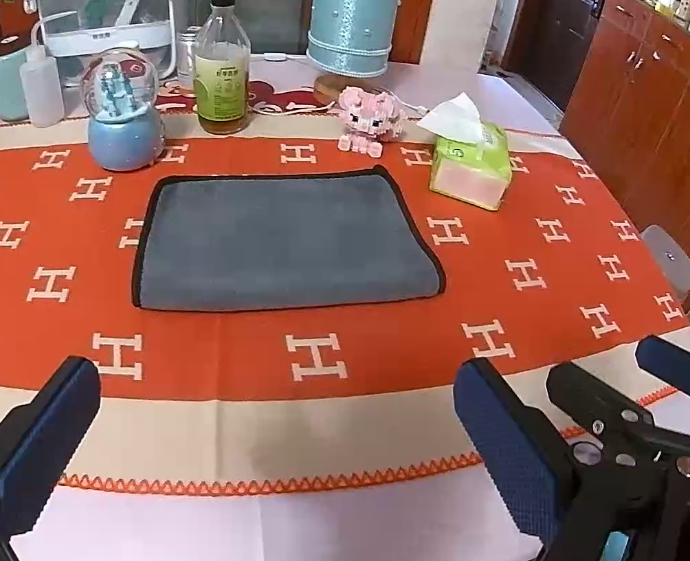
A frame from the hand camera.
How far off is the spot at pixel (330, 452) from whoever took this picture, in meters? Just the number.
0.313
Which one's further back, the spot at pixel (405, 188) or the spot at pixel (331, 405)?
spot at pixel (405, 188)
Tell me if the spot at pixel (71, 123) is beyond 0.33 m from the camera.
yes
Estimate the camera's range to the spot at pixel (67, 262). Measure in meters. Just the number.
0.367
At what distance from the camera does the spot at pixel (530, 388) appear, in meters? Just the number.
0.379
